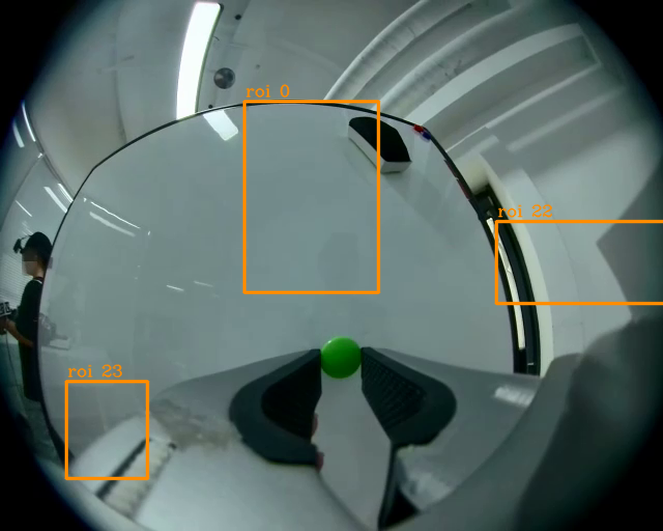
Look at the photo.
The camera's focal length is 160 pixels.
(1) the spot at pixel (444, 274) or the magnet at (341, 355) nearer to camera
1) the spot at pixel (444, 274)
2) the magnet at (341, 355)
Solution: 2) the magnet at (341, 355)
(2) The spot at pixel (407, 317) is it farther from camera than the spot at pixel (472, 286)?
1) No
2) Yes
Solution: 1) No
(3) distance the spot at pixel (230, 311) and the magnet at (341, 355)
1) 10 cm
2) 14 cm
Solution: 1) 10 cm
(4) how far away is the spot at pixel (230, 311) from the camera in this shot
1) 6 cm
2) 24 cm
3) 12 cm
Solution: 3) 12 cm
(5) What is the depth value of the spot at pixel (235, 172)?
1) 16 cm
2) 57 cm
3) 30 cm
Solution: 1) 16 cm
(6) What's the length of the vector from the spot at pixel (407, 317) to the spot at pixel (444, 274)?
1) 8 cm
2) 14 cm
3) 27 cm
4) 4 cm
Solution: 1) 8 cm
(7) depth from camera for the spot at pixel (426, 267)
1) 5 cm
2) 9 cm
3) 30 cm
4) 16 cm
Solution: 4) 16 cm
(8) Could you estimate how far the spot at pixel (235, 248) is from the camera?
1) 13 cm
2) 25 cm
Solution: 1) 13 cm
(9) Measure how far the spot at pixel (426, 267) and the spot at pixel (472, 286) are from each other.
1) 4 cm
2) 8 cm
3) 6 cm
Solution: 2) 8 cm
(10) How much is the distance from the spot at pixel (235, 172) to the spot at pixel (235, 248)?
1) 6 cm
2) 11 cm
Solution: 2) 11 cm
